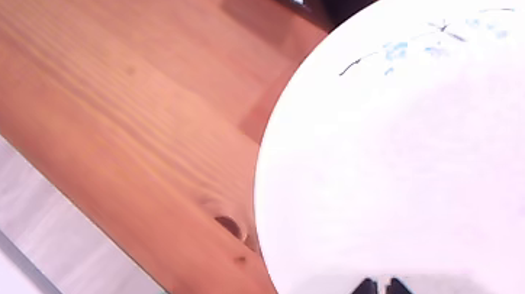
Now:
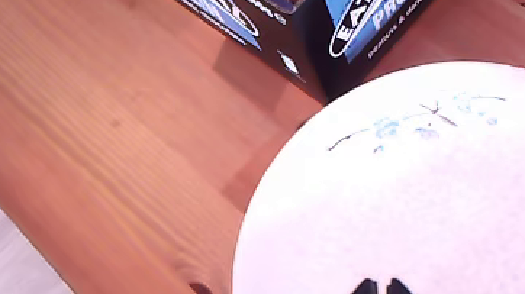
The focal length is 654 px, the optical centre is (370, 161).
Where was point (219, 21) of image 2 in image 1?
out of view
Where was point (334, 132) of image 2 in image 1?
[342, 58]
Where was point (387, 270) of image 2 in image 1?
[406, 189]
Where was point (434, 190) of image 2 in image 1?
[447, 108]
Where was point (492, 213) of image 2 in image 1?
[507, 125]
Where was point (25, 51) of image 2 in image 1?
[35, 8]
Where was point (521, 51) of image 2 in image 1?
out of view
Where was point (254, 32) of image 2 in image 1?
out of view
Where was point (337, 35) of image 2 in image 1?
out of view
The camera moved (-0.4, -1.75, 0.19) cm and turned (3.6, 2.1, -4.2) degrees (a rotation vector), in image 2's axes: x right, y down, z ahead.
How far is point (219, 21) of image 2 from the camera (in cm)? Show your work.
Same point in image 1: out of view, so can't triangulate
Depth by eye ≈ 36.8 cm
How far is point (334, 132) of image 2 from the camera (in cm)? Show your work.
Same point in image 1: (342, 58)
Lens distortion: small
With the camera's turn undone = (342, 58) rotated by (-3.6, -2.1, 4.2) degrees = (324, 97)
Disparity in y = 97 - 132 = -35 px
Pixels from centre = 97 - 161 = -64 px
Depth = (focal length · move down - pixels from centre · move ahead) / disparity = (654 · (-1.75) - (-64) · 0.19) / (-35) = (-1144.5 - (-12.16)) / (-35) = -1132.34 / (-35) = 32.4 cm
